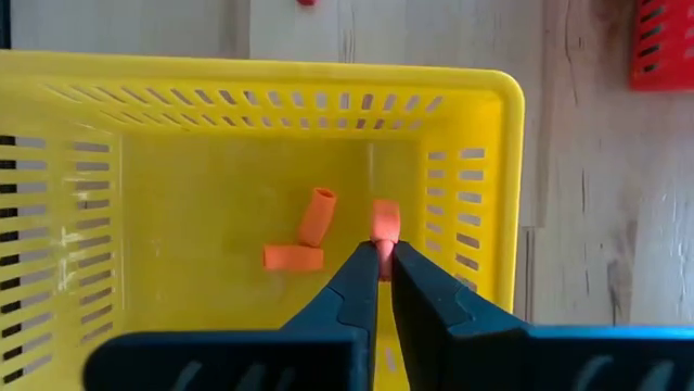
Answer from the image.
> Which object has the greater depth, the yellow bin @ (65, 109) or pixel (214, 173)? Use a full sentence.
In terms of distance to the camera, between the yellow bin @ (65, 109) and pixel (214, 173) the larger belongs to pixel (214, 173).
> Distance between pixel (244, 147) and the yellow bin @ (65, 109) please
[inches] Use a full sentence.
The distance of pixel (244, 147) from the yellow bin @ (65, 109) is about 2.3 inches.
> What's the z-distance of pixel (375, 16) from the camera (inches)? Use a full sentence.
Seen from the camera, pixel (375, 16) lies at a depth of 5.7 inches.
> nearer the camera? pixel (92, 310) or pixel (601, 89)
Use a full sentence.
Of pixel (92, 310) and pixel (601, 89), the one in front from the camera's view is pixel (92, 310).
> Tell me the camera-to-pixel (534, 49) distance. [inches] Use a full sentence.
Pixel (534, 49) appears at a camera distance of 5.9 inches.
